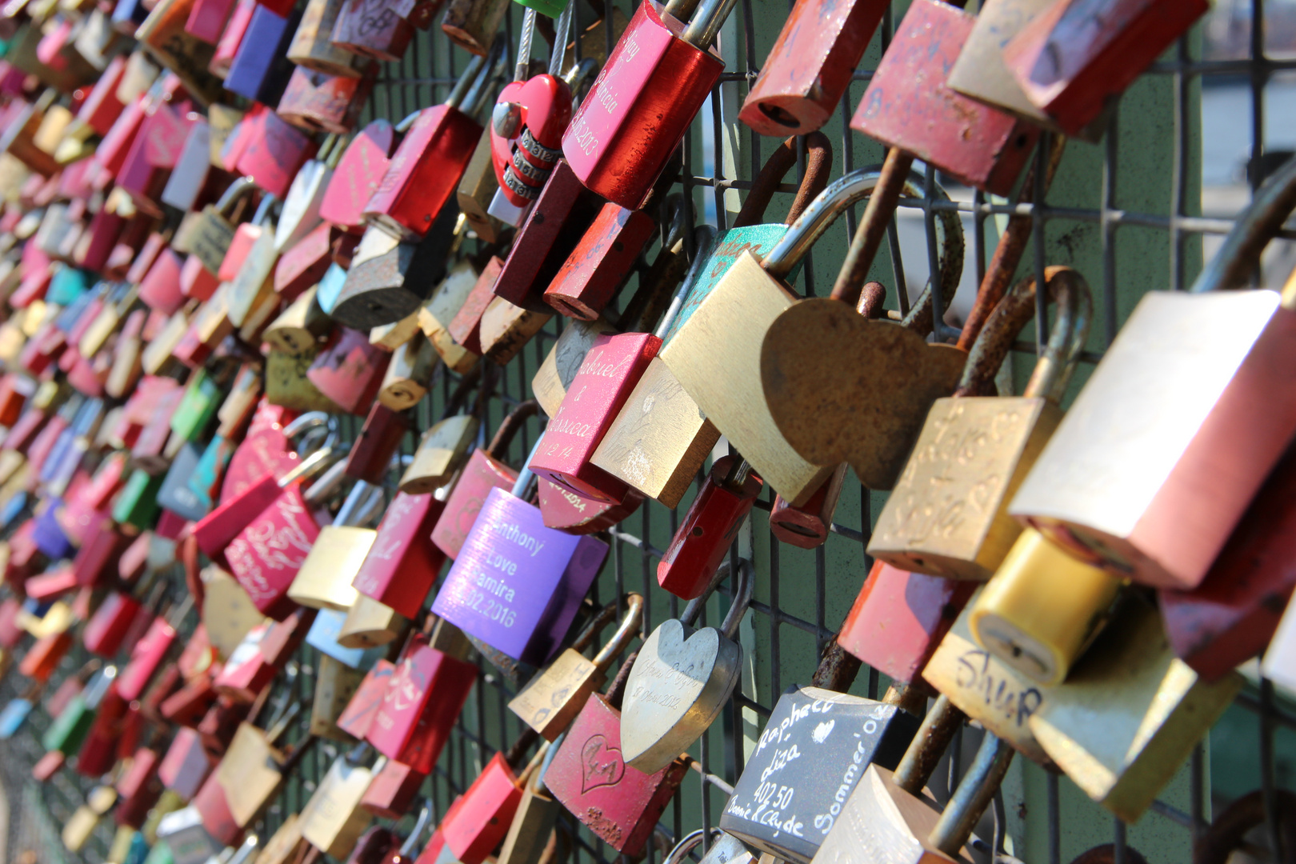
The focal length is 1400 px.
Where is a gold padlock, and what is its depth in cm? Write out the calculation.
Position in the image: (982, 443)
Opposite edges: (915, 570), (1070, 270)
Size in pixels = √((1070 − 915)² + (570 − 270)²) = 338 px
True size ≈ 6.0 cm
Distance = focal length × true size / size in pixels = 1400 × 6.0 / 338 = 24.9 cm
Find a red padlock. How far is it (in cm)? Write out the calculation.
Position in the image: (432, 157)
Opposite edges: (388, 232), (499, 43)
Size in pixels = √((499 − 388)² + (232 − 43)²) = 219 px
True size ≈ 6.9 cm
Distance = focal length × true size / size in pixels = 1400 × 6.9 / 219 = 44.1 cm
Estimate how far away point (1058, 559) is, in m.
0.229
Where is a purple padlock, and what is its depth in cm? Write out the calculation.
Position in the image: (518, 577)
Opposite edges: (504, 652), (538, 445)
Size in pixels = √((538 − 504)² + (652 − 445)²) = 210 px
True size ≈ 5.8 cm
Distance = focal length × true size / size in pixels = 1400 × 5.8 / 210 = 38.7 cm
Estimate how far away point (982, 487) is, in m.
0.241
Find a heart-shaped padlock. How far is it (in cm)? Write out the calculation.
Position in the image: (683, 678)
Opposite edges: (634, 766), (748, 561)
Size in pixels = √((748 − 634)² + (766 − 561)²) = 235 px
True size ≈ 5.6 cm
Distance = focal length × true size / size in pixels = 1400 × 5.6 / 235 = 33.4 cm
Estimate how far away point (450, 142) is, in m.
0.437
